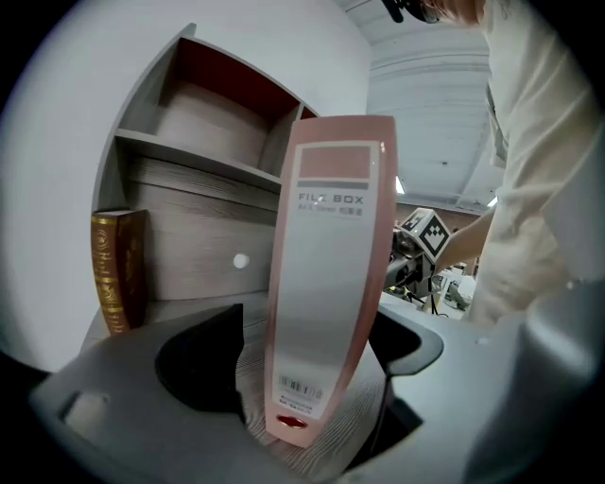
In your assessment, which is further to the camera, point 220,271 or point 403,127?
point 403,127

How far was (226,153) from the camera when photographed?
0.302 metres

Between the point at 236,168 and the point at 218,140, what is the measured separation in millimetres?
158

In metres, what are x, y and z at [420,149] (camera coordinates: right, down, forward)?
(2.249, -1.730, 2.031)

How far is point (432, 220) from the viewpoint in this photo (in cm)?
19.0

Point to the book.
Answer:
(117, 270)

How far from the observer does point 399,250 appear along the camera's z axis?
235 mm

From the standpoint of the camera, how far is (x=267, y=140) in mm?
355

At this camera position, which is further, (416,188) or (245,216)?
(416,188)

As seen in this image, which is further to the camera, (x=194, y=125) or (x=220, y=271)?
(x=220, y=271)

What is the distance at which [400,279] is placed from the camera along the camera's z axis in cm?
21.2

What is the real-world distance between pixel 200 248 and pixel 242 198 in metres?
0.167

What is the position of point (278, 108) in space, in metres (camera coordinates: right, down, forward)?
(-0.066, -0.337, 0.287)

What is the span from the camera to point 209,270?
1.122ft

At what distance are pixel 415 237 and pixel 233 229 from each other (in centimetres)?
41.1

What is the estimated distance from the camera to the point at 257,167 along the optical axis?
14.46 inches

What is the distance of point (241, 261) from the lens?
0.406m

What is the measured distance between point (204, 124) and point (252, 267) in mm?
421
